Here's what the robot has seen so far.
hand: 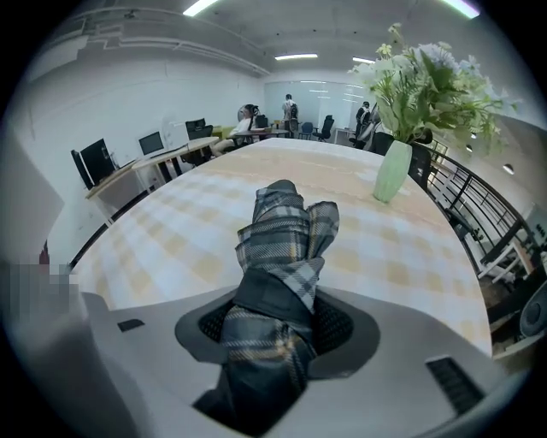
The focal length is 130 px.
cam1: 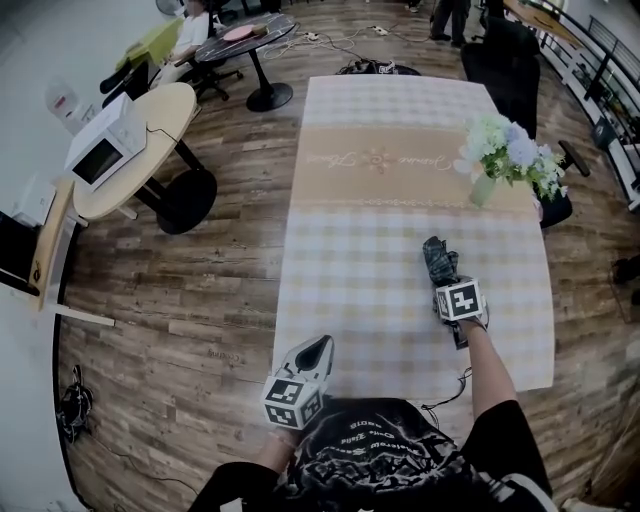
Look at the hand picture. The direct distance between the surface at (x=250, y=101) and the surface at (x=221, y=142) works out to 307.6 cm.
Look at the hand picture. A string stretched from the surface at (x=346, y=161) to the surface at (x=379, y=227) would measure 35.7 cm.
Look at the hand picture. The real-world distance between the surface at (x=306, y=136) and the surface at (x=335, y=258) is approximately 532.7 cm.
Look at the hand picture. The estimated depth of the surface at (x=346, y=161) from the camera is 42.8 cm.
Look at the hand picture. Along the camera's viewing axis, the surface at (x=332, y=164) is 38.9 cm out.
